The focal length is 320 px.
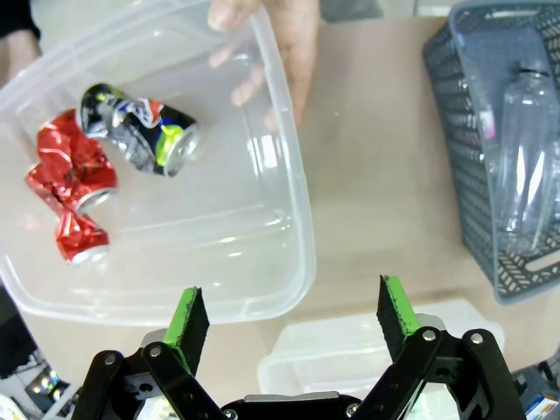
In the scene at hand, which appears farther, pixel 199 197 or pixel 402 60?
pixel 199 197

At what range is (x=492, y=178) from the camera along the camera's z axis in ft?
1.126

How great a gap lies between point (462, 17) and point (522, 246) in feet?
0.992

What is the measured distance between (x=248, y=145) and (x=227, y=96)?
6.2 centimetres

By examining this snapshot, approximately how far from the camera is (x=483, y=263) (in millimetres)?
306

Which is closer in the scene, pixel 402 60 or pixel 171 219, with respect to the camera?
pixel 402 60

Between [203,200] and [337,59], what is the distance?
23.8 cm

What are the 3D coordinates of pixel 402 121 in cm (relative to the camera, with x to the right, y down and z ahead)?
(14.5, -11.3, 34.6)

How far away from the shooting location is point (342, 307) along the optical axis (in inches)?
17.04

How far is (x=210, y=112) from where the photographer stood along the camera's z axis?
34.9 cm

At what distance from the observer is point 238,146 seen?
1.193 feet

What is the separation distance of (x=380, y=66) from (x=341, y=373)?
0.454 meters

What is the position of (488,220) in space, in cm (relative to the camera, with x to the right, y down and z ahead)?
(20.7, 0.3, 26.9)

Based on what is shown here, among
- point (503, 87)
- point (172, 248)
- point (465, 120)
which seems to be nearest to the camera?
point (465, 120)

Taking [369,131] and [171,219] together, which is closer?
[369,131]

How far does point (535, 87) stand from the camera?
28.4 centimetres

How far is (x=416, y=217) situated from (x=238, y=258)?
0.234 meters

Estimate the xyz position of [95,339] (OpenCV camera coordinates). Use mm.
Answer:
(-373, 247, 533)

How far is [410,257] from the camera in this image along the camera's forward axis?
0.397m

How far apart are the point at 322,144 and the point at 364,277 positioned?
18.5 centimetres

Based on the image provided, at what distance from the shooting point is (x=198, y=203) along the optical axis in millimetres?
397

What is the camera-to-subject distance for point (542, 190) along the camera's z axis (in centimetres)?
33.5

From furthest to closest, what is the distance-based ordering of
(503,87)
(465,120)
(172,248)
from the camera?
(172,248)
(503,87)
(465,120)
